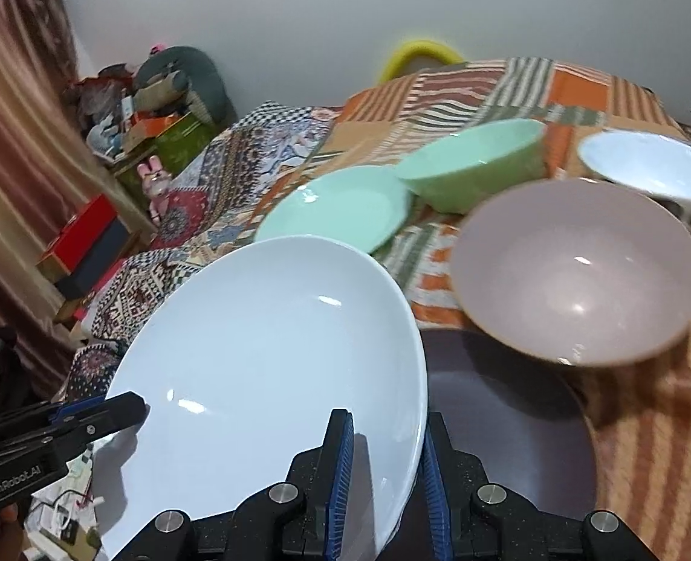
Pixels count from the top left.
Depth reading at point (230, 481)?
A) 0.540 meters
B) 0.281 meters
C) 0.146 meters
C
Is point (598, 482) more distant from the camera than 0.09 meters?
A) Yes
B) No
A
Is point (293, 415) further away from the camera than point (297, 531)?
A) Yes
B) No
A
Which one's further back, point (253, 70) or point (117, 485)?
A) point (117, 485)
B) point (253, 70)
B
